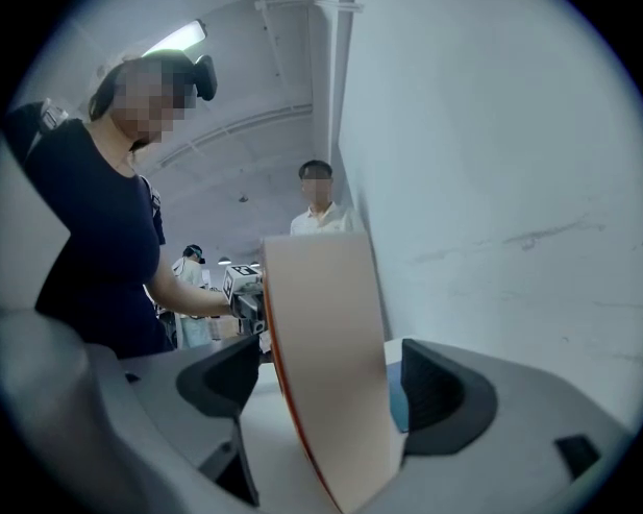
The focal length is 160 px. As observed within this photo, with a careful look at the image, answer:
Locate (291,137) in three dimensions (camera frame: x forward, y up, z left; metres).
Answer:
(2.548, 2.280, 0.587)

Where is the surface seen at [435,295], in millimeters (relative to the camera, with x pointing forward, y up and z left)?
(396, -114, -338)

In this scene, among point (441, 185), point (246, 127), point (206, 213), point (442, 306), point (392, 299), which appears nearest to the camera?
point (441, 185)

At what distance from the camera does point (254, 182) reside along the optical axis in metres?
3.50

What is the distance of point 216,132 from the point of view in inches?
68.64

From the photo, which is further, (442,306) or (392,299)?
(392,299)

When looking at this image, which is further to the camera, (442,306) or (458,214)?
(442,306)

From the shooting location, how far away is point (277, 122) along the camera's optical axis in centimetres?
194.9

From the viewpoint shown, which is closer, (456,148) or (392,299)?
(456,148)

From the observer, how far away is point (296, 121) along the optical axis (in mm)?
2218

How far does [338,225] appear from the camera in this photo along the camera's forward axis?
84.0cm

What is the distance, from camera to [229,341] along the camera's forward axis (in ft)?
0.22

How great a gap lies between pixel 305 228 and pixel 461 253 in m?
0.76

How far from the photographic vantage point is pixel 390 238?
65.1 centimetres

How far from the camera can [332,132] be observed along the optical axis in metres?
1.10

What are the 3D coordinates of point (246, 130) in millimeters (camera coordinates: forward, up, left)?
(1896, 1923, 1154)

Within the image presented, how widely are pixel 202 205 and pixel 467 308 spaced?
16.262ft

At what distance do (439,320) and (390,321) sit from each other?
0.43m

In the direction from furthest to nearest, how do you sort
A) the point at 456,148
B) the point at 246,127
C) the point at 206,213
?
the point at 206,213
the point at 246,127
the point at 456,148

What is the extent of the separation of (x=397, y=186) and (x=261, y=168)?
3.53 m

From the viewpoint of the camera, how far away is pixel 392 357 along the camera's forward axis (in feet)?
1.35

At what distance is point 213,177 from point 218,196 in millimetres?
631

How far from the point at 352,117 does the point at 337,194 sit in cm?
150.4
